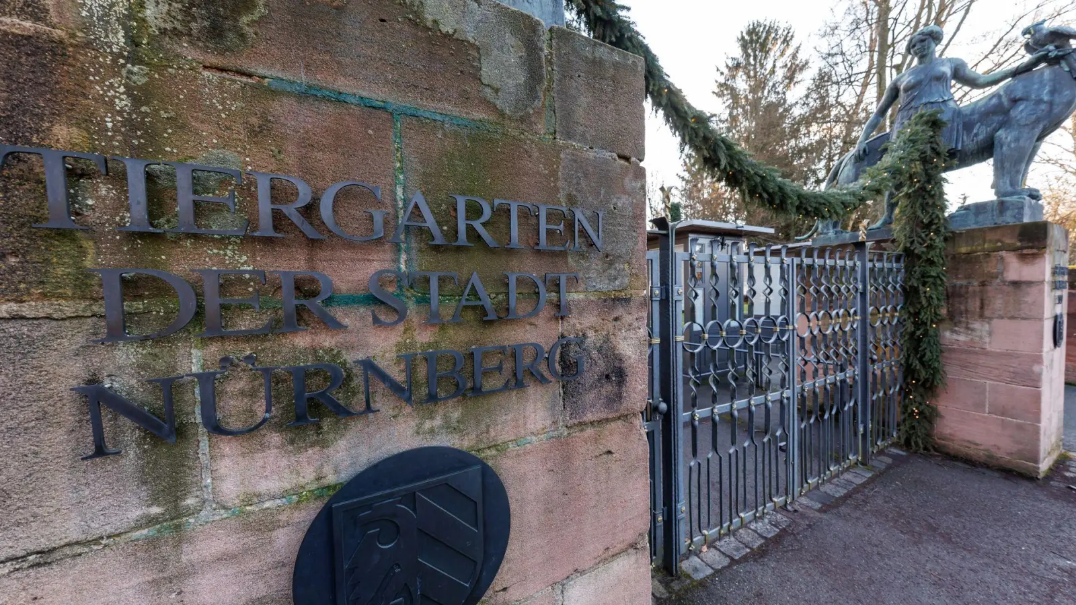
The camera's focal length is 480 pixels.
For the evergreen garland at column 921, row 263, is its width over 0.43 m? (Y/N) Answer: N
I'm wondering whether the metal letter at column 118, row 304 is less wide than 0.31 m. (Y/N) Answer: Y
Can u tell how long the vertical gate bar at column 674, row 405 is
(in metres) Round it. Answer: 1.9
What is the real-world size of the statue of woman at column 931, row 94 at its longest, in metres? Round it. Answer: 1.9
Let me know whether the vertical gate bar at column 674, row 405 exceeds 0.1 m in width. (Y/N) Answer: N
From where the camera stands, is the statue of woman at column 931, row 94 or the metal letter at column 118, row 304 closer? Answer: metal letter
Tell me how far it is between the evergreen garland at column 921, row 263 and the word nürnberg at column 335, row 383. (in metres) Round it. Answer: 4.8
